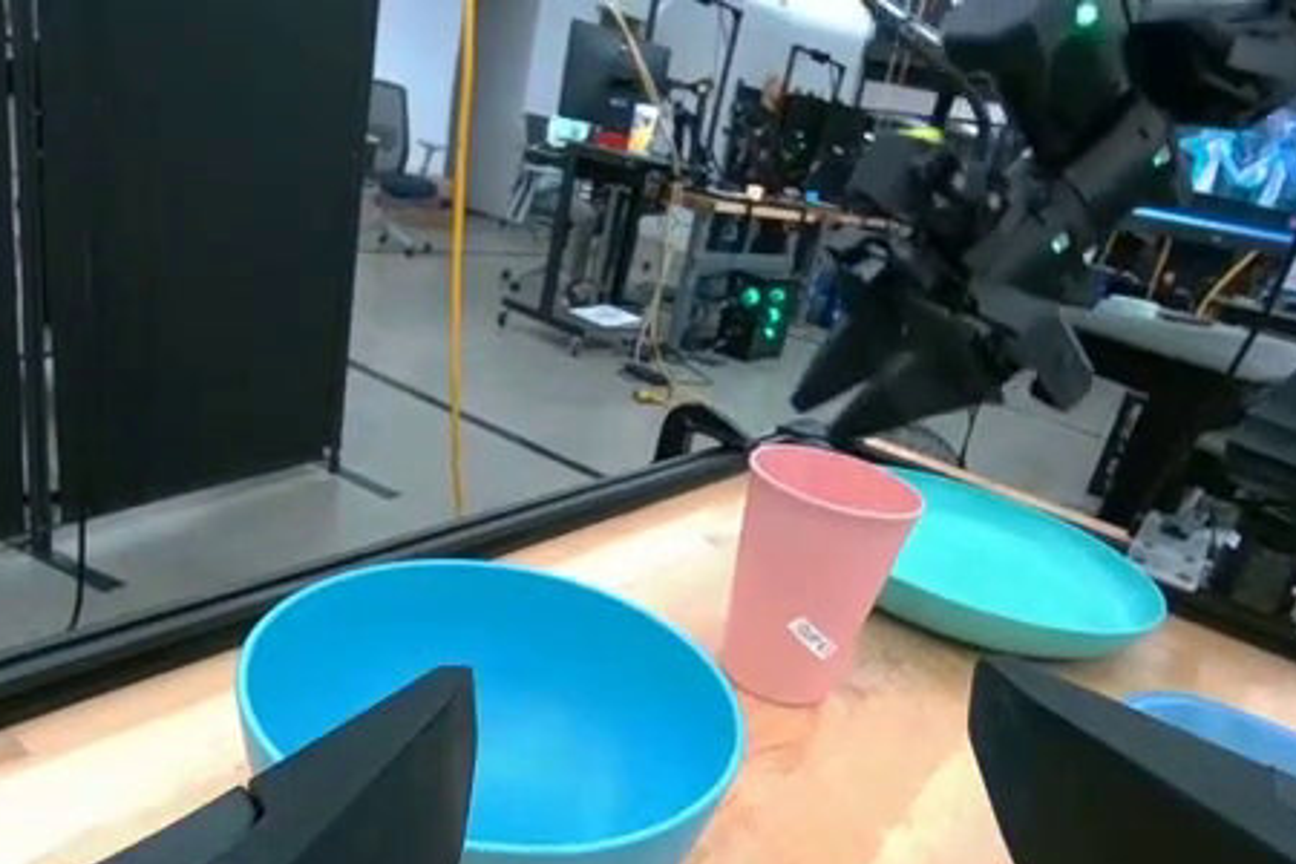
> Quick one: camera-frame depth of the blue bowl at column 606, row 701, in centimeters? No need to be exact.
Somewhere near 34 centimeters.
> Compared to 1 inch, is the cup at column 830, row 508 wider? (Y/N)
Y
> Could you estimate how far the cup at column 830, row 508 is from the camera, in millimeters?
It's 396 millimeters away.
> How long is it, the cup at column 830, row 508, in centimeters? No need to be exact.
It's 12 centimeters long.
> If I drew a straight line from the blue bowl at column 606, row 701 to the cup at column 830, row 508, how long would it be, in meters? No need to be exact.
My estimate is 0.13 meters.
